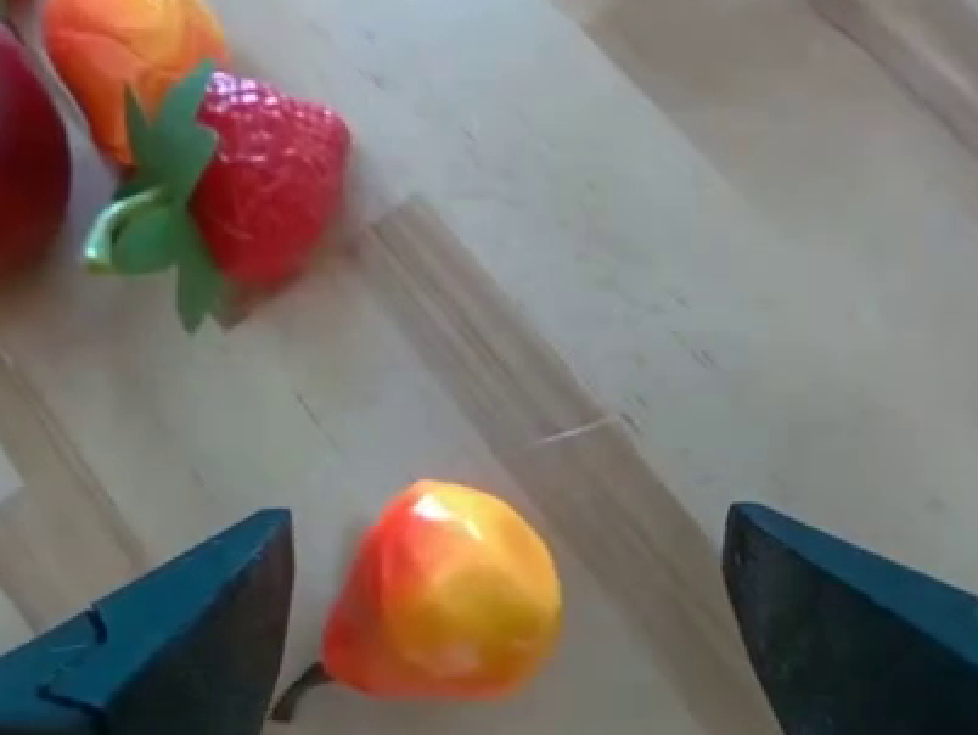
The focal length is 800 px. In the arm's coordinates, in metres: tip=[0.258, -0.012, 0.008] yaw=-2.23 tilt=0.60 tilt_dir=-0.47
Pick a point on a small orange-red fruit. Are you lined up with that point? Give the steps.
Small orange-red fruit: at (446, 587)
Spot straight below the gripper: (528, 550)
Error right in the picture ≈ -0.010 m
Error up in the picture ≈ -0.005 m
Picture right, in the arm's axes = (cos(yaw), sin(yaw)) = (cos(-2.23), sin(-2.23)) = (-0.612, -0.790)
Picture up, in the arm's axes = (-sin(yaw), cos(yaw)) = (0.790, -0.612)
Move = error right * picture right + error up * picture up = -0.010 * (-0.612, -0.790) + (-0.005) * (0.790, -0.612) = (0.002, 0.011) m
Target = tip + move = (0.258, -0.012) + (0.002, 0.011) = (0.260, -0.001) m
Distance to move = sqrt(0.002^2 + 0.011^2) = 0.011 m
Lined up (within 0.02 m)? 0.011 < 0.02, so yes
